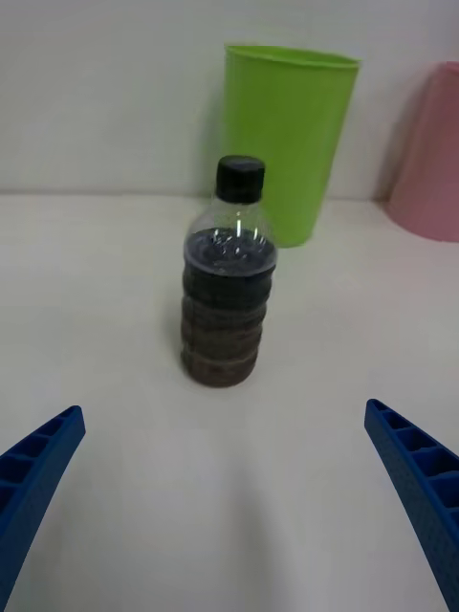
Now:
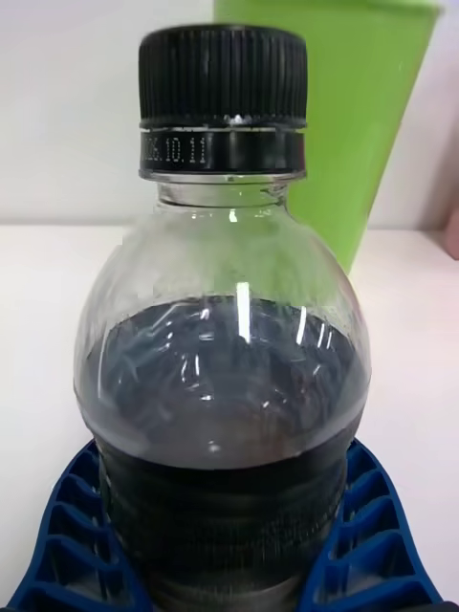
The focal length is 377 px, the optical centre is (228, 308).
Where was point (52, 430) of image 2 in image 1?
[139, 302]
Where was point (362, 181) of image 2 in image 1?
[316, 164]
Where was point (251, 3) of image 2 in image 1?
[249, 63]
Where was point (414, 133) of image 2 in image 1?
[364, 129]
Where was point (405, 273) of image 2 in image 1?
[354, 229]
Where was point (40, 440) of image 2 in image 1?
[134, 306]
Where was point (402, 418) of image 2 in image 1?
[334, 302]
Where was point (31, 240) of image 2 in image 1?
[93, 204]
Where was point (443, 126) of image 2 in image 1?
[385, 125]
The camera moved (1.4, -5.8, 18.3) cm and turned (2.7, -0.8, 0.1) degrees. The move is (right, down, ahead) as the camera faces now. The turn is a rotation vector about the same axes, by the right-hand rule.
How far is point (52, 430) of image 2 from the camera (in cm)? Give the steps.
Match in image 1: (139, 302)
Lens distortion: small
With the camera's turn undone = (139, 302) rotated by (-2.7, 0.8, -0.1) degrees = (145, 320)
Parallax in y = 320 − 430 = -110 px
Pixels from centre = 320 − 308 = 12 px
Depth = (focal length × move down − pixels from centre × move ahead) / parallax = (377 × (-5.8) − 12 × 18.3) / (-110) = (-2186.6 − 219.6) / (-110) = -2406.2 / (-110) = 21.9 cm
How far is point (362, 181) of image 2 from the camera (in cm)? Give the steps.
Match in image 1: (316, 164)
Lens distortion: small
With the camera's turn undone = (316, 164) rotated by (-2.7, 0.8, -0.1) degrees = (320, 183)
Parallax in x = 320 − 362 = -42 px
Pixels from centre = 320 − 228 = 92 px
Depth = (focal length × move right − pixels from centre × move ahead) / parallax = (377 × 1.4 − 92 × 18.3) / (-42) = (527.8 − 1683.6) / (-42) = -1155.8 / (-42) = 27.5 cm
